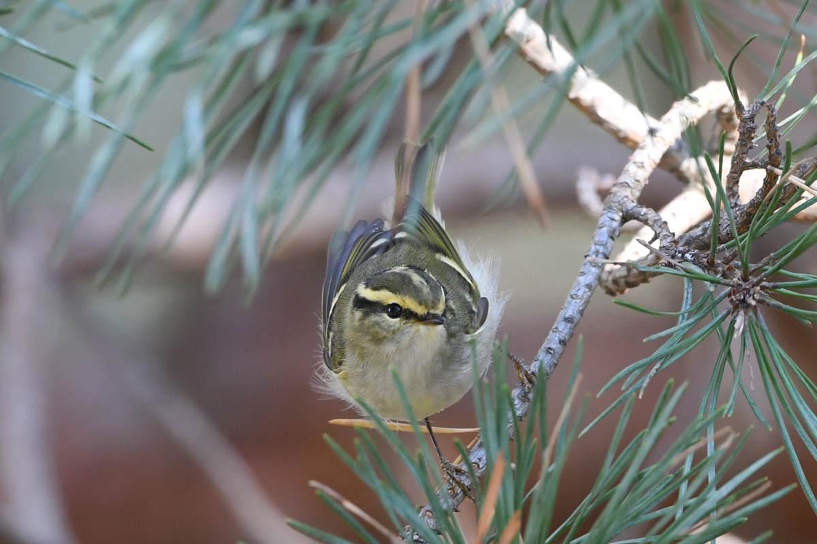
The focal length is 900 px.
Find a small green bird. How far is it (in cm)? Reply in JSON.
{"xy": [407, 306], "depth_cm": 21.0}
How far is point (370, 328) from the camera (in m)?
0.218
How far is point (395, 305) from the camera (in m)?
0.212
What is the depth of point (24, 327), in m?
0.291
